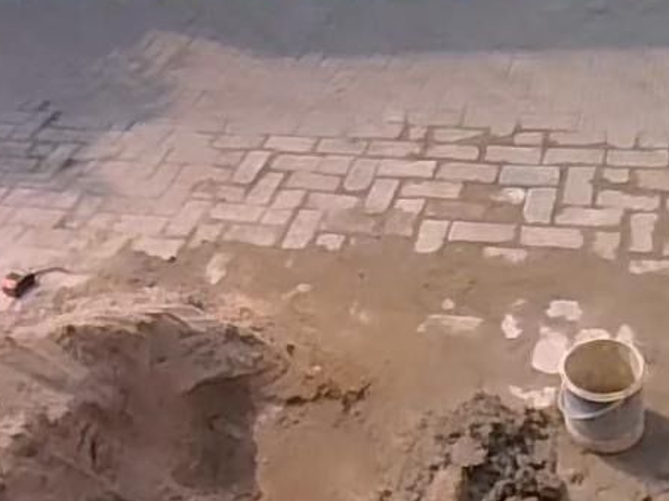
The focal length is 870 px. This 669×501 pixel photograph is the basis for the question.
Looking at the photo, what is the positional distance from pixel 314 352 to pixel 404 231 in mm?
489

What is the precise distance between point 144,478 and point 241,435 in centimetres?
25.9

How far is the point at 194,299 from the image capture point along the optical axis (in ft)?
7.65

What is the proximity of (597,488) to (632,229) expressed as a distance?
0.82 meters

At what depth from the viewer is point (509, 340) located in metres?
2.11

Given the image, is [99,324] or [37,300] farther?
[37,300]

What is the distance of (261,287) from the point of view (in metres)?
2.38

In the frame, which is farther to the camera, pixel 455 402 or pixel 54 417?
pixel 455 402

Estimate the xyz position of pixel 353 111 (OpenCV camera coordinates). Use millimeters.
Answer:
(63, -470, 2921)

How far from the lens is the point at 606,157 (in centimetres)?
252.9

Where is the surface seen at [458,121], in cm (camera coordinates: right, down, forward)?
(40.3, -42.1, 279.8)

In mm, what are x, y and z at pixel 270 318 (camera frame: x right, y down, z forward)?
(-166, 177, 2274)

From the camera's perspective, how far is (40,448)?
162.6 centimetres

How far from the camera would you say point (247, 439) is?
78.27 inches

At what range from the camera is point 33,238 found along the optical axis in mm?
2679

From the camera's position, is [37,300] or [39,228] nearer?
[37,300]

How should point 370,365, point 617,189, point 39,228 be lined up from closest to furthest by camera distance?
point 370,365, point 617,189, point 39,228

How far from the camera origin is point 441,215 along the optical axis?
2.50 meters

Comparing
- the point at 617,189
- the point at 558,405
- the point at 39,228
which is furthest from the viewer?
the point at 39,228

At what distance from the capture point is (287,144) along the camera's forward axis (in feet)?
9.33

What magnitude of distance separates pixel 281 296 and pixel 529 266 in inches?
26.35

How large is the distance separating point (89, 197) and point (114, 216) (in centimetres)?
16.7

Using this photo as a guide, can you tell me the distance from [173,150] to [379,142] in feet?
2.29
